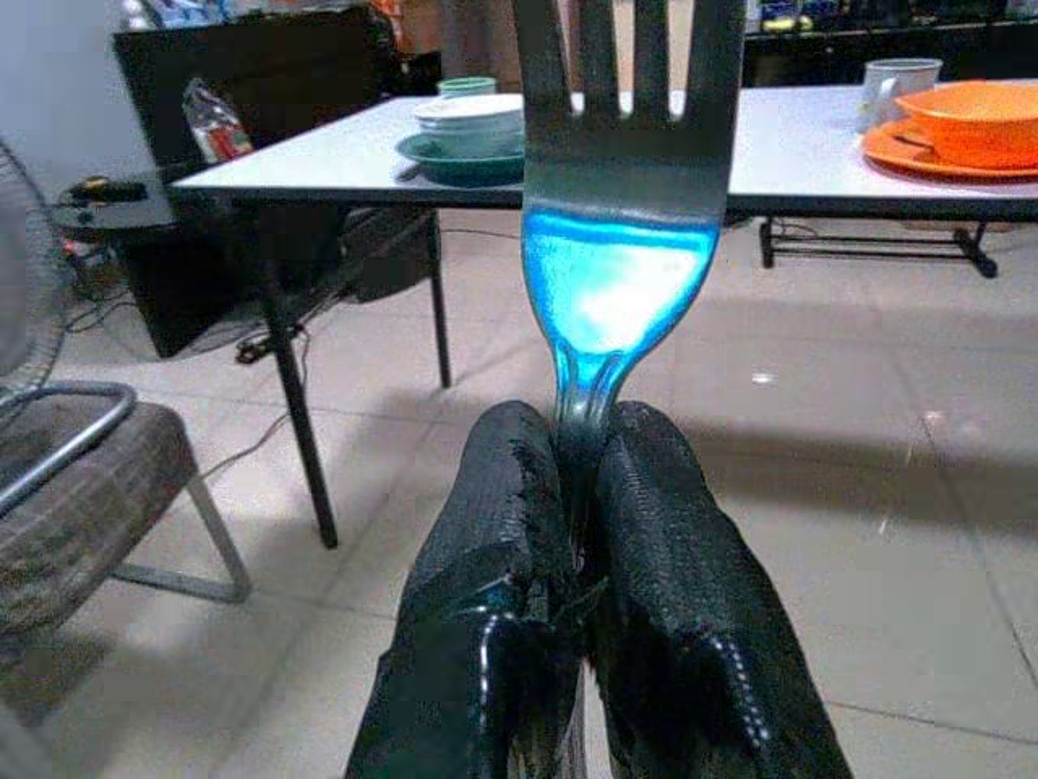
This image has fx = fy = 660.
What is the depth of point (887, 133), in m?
0.691
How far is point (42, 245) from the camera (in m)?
0.770
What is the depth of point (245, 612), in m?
1.056
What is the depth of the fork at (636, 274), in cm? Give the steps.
Physical size ≈ 3.0 cm
Edges: (524, 274), (706, 274)
Size in pixels = 706 − 524 = 182 px
Depth = focal length × physical size / size in pixels = 660 × 3.0 / 182 = 10.9 cm
